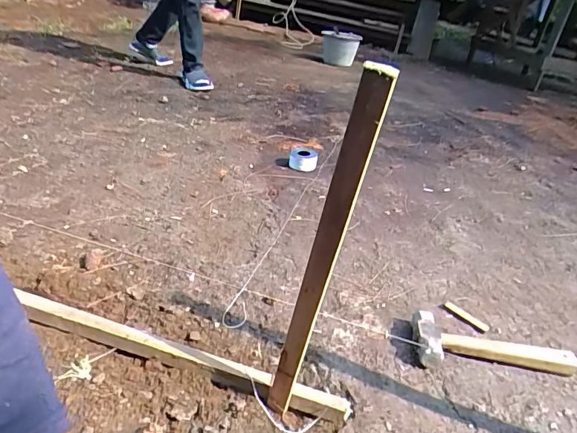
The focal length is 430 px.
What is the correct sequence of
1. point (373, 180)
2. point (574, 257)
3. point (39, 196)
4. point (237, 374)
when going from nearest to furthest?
1. point (237, 374)
2. point (39, 196)
3. point (574, 257)
4. point (373, 180)

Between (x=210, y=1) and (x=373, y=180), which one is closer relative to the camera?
(x=373, y=180)

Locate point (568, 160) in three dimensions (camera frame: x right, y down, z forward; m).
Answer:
(1.050, -0.211, 1.611)

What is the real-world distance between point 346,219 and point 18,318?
0.299 meters

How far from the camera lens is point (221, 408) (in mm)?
604

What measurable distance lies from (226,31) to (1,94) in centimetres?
140.0

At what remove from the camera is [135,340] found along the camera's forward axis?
647 mm

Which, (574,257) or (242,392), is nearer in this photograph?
(242,392)

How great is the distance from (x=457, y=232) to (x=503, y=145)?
73.9 cm

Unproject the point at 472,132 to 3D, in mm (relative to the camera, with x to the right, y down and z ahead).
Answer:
(761, -349, 1777)

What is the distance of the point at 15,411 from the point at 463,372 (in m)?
0.661

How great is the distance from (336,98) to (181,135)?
867mm

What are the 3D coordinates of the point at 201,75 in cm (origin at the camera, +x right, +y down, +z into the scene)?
(-35.3, -56.9, 173.4)

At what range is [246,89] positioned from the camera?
178.9 centimetres

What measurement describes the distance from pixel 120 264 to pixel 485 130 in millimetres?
1570

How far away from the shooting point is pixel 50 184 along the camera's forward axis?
99.6cm

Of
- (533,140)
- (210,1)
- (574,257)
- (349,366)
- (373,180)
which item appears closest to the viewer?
(349,366)

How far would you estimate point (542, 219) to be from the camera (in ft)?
3.945

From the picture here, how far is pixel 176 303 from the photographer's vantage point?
761mm

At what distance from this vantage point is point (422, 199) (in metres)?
1.230

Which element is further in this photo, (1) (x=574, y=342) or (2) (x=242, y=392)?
(1) (x=574, y=342)

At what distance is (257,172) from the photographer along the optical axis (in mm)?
1214

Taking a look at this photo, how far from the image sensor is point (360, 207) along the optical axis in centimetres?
114.2
